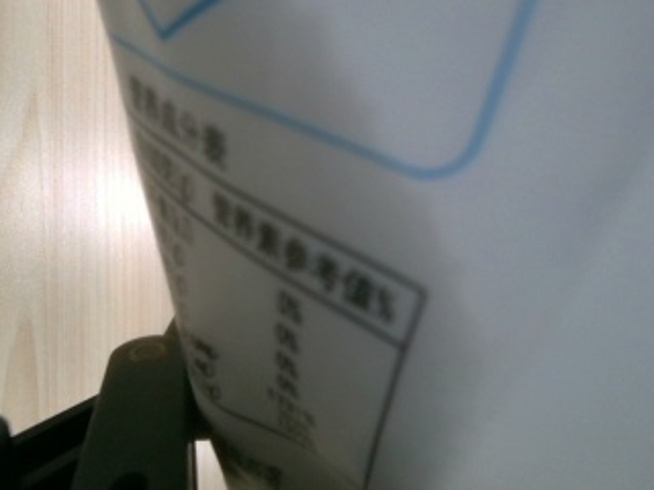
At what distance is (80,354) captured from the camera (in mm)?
198

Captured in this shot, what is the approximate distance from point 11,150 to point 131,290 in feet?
0.371

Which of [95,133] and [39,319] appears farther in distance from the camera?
[95,133]

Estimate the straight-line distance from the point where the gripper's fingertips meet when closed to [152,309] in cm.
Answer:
20.0

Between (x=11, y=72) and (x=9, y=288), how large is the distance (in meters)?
0.077

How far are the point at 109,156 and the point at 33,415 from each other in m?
0.123

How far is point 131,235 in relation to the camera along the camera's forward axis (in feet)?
0.800

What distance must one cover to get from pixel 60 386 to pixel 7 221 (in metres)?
0.077

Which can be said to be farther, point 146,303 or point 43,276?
point 146,303

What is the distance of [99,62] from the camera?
203 mm

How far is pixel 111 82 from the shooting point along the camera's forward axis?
0.709 ft

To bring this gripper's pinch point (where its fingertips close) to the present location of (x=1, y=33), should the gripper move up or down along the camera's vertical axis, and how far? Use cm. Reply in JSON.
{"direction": "up", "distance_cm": 8.1}

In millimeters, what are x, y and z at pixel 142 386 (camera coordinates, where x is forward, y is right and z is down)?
(72, -31, 24)

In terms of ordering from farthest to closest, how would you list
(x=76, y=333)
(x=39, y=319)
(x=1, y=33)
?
1. (x=76, y=333)
2. (x=39, y=319)
3. (x=1, y=33)

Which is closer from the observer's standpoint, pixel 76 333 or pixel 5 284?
pixel 5 284

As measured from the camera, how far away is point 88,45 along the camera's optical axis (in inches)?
7.70

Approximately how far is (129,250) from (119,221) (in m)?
0.020

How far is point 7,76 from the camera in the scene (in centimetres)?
14.8

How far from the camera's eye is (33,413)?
0.549 feet

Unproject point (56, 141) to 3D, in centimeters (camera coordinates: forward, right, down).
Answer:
(17.5, -11.1, -4.3)

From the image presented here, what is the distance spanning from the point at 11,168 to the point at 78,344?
0.086 metres

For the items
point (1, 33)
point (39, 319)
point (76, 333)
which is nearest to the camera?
point (1, 33)

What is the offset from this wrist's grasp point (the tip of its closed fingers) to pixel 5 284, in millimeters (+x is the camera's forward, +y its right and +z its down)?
(38, -117, 6)

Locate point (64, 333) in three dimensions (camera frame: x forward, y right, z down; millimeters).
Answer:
(185, -114, 39)

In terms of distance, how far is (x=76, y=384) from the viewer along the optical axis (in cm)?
19.5

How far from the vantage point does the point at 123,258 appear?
0.236 m
